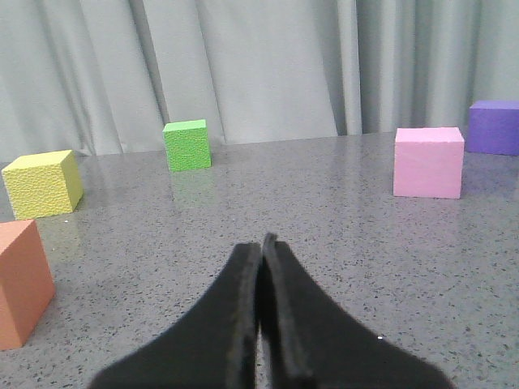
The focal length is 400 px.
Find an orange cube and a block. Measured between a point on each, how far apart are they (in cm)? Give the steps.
Orange cube: at (27, 289), depth ~ 26.6 cm
Block: at (44, 186), depth ~ 44.3 cm
Offset in the image plane ~ 10.6 cm
Depth offset = 44.3 - 26.6 = 17.7 cm
Total distance = sqrt(offset in the image plane**2 + depth offset**2) = sqrt(10.6**2 + 17.7**2) = 20.6 cm
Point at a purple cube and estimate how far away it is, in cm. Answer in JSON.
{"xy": [495, 117], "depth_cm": 50.8}
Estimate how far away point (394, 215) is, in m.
0.379
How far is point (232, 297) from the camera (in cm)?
8.4
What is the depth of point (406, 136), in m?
0.415
